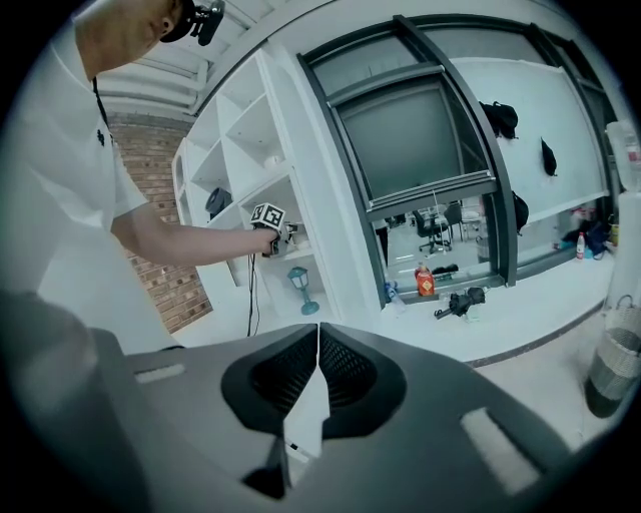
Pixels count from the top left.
**Is the point at (x=402, y=202) further away from the camera than the point at (x=281, y=306)? Answer yes or no.**
Yes.

**What's the depth to the point at (x=333, y=134)? (in mm)**
Its depth is about 823 millimetres.

**For this photo, is the point at (x=449, y=264) or the point at (x=354, y=134) closer to the camera?**
The nearer one is the point at (x=354, y=134).

